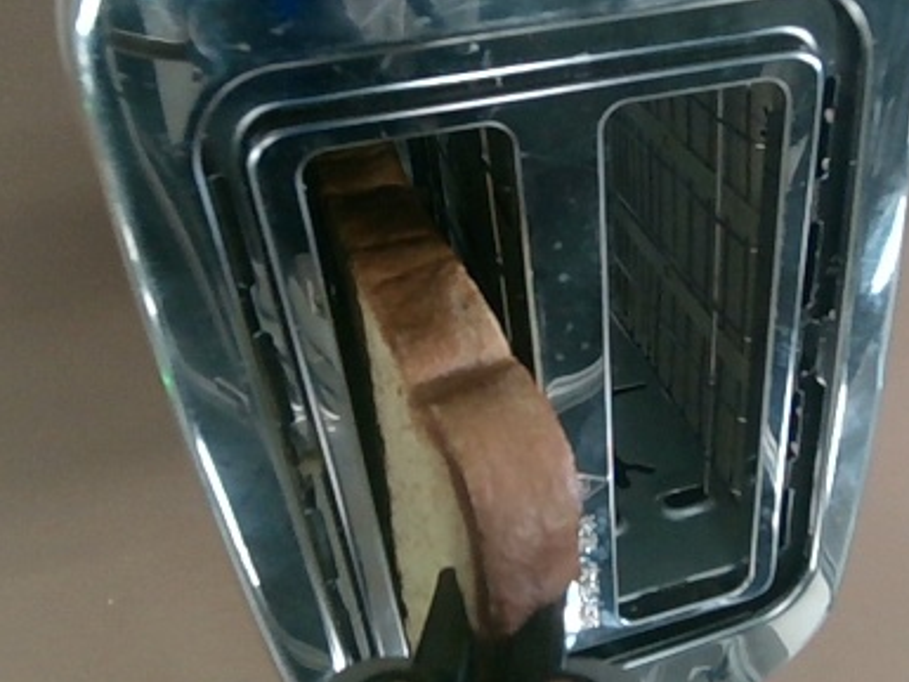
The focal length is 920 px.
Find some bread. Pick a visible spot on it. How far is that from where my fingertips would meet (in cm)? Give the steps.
Where the fingertips would meet: pixel (507, 626), depth ~ 16.4 cm
Bread: pixel (480, 473), depth ~ 13.6 cm
Ahead = object depth - fingertip depth = 13.6 - 16.4 = -2.8 cm
Right of the fingertips ~ -0.2 cm
Down from the fingertips ~ -3.3 cm
Total distance = sqrt(ahead**2 + right**2 + down**2) = sqrt((-2.8)**2 + (-0.2)**2 + (-3.3)**2) = 4.3 cm
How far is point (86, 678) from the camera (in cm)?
42.6
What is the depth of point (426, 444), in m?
0.147
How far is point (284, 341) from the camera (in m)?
0.165
